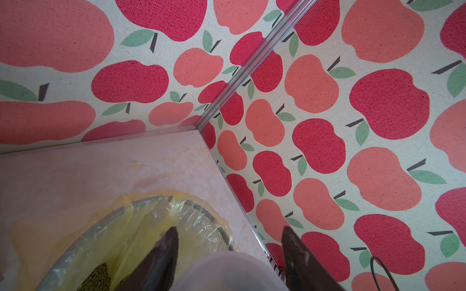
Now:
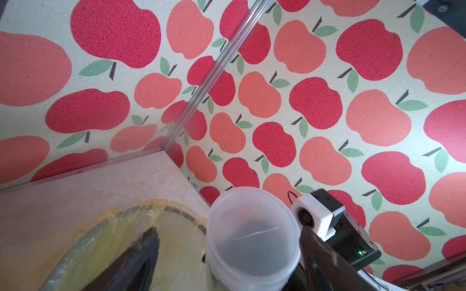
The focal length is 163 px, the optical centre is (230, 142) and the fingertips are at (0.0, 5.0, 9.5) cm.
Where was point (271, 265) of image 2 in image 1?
out of view
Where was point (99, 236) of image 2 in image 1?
[112, 224]
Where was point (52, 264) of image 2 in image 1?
[62, 249]
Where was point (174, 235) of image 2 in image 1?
[191, 232]
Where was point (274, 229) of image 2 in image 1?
out of view
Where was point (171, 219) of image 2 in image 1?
[190, 215]
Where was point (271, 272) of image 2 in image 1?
out of view
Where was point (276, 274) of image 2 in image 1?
out of view
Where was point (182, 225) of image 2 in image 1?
[201, 223]
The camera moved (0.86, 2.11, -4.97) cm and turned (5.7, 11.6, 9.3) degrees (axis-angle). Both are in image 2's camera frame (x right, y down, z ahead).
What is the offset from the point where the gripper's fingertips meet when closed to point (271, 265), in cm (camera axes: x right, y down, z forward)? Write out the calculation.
Same point in image 1: out of view, so can't triangulate
Estimated depth ≈ 9.1 cm
Right of the camera ≈ 2.4 cm
Down from the camera ≈ 6.5 cm
From the fingertips = (right, down, depth) - fingertips = (2.4, 6.5, 9.1) - (0.0, 5.0, 9.5) = (2.4, 1.5, -0.4) cm
Between the fingers? maybe
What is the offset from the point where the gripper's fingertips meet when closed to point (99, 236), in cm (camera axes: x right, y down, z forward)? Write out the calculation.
Same point in image 1: (112, 224)
Lens distortion: small
Without the rotation = (112, 224) rotated by (-5.7, -11.6, -9.3) degrees = (62, 291)
Parallax in y = 291 - 236 = 55 px
Pixels from centre = 291 - 142 = 149 px
Depth = (focal length · move down - pixels from centre · move ahead) / parallax = (163 · 2.11 - 149 · (-4.97)) / 55 = (343.93 - (-740.53)) / 55 = 1084.46 / 55 = 19.7 cm
Right of the camera ≈ -15.9 cm
Down from the camera ≈ 10.8 cm
From the fingertips = (right, down, depth) - fingertips = (-15.9, 10.8, 19.7) - (0.0, 5.0, 9.5) = (-15.9, 5.8, 10.2) cm
Between the fingers? no
